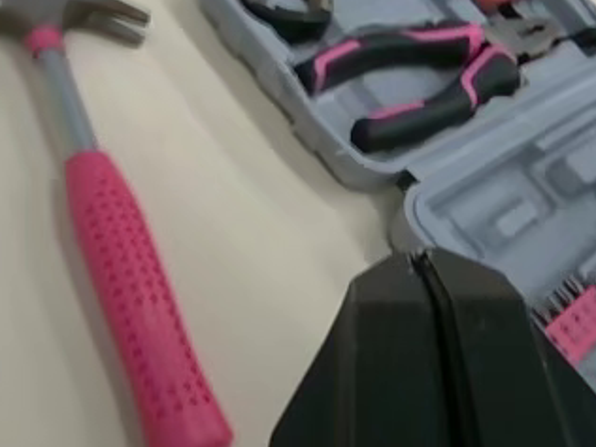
Comparing pixel [300, 442] and pixel [340, 127], the more distant object is pixel [340, 127].
Pixel [329, 144] is at a depth of 25.9 cm.
The estimated depth of pixel [564, 80] from the camera is 30.7 cm.
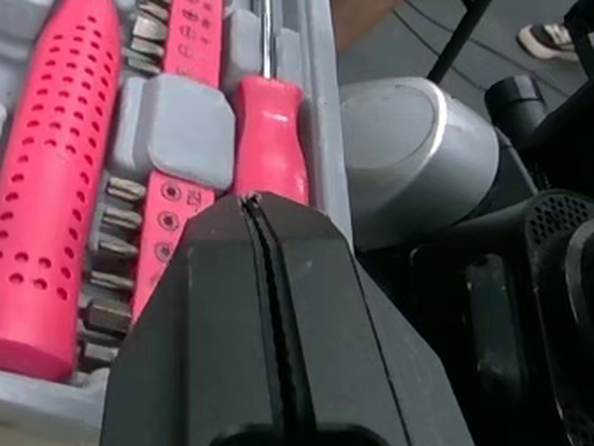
Comparing pixel [448, 127] and pixel [20, 74], the more distant object is pixel [448, 127].
Pixel [284, 289] is at a depth of 7.1 cm.
The estimated depth of pixel [397, 321] from the camera is 7.1 cm.
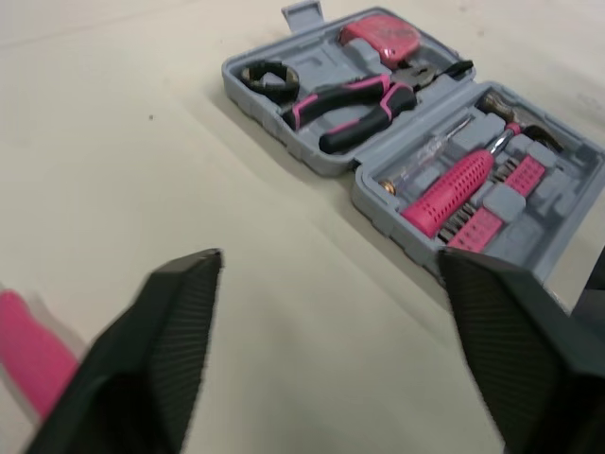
Comparing pixel [520, 149] and pixel [405, 255], the more distant object is pixel [520, 149].
Pixel [315, 104] is at a depth of 24.6 cm.
The estimated depth of pixel [346, 373] from the camera is 16.6 cm.
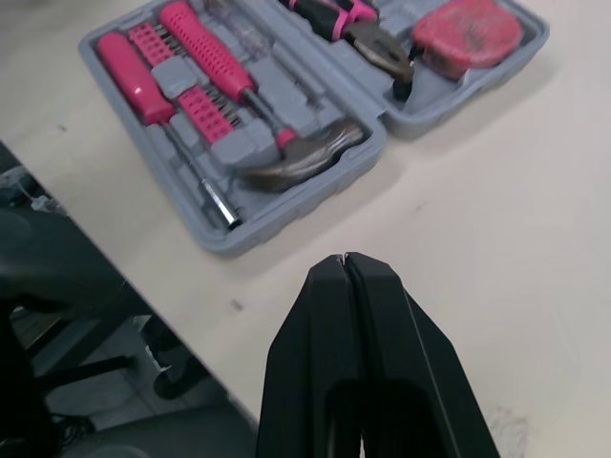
Comparing pixel [545, 325] and pixel [511, 137], the more distant object is pixel [511, 137].
Pixel [220, 169] is at a depth of 21.5 cm.
The estimated depth of pixel [218, 42] from the camera is 25.2 cm.
